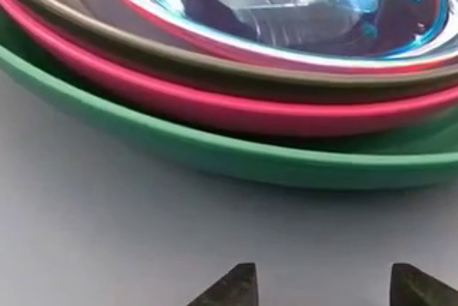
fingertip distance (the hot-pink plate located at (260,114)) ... 2 in
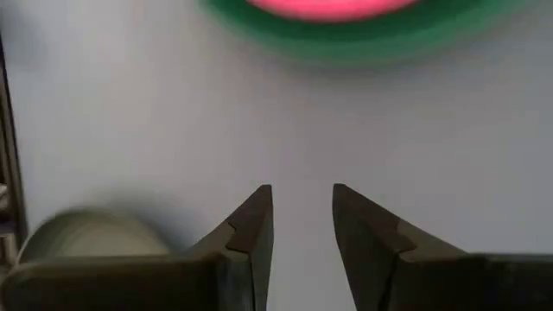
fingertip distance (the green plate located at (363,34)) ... 4 in
